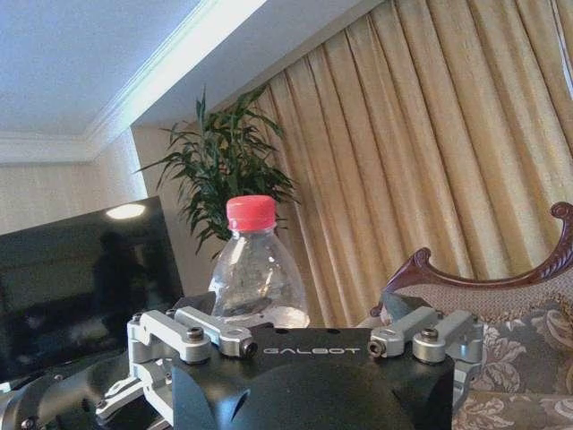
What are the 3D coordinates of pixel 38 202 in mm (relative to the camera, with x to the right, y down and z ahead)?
(-1940, -116, 2754)

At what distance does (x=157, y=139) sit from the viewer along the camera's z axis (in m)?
2.831

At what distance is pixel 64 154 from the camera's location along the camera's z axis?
292.8 cm

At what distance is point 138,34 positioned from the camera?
2022mm

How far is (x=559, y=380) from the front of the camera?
43.55 inches

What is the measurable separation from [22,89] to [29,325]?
57.70 inches

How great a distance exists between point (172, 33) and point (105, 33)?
372 millimetres

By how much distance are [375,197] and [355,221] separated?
0.227 metres

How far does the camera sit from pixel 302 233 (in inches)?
106.93

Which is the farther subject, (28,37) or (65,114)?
(65,114)

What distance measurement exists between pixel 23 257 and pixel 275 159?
1815mm

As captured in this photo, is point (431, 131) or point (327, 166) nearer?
point (431, 131)

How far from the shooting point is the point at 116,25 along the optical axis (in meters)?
1.899

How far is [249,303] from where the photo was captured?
0.228m

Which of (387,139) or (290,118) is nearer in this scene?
(387,139)

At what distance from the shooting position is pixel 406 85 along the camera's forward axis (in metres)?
2.081

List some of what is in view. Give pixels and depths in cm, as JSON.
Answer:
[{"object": "bottle", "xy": [255, 277], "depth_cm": 22.6}]

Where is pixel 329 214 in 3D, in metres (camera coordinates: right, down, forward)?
(0.339, -0.021, 2.550)
